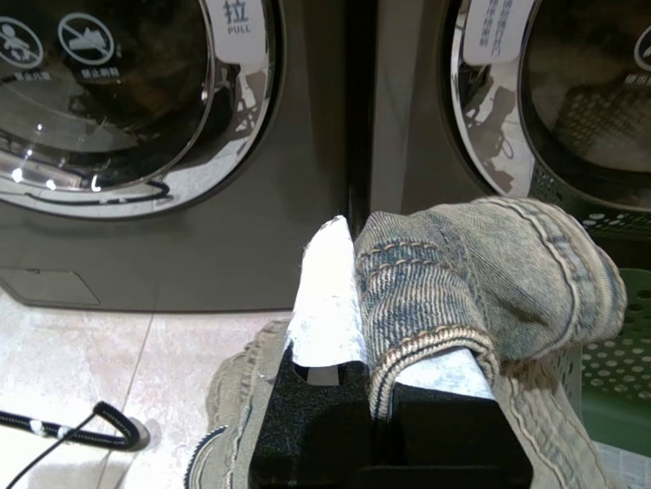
### What depth would a depth sensor at the camera report for the spot at pixel (369, 114)? Use cm. Just the number.
57.2

### What distance separates the spot at pixel (488, 4) from the camera? Use cm. Just the number.
42.5

### What's the range from the camera to the spot at pixel (270, 195)? Use cm. Just the number.
66.9

### Report the point-to-point distance between the spot at pixel (488, 4) and the spot at pixel (543, 167). Use cm. Just the number.
20.9

### how far away is the spot at pixel (484, 152) from the camera in this shot
Use cm. Just the number.
55.1

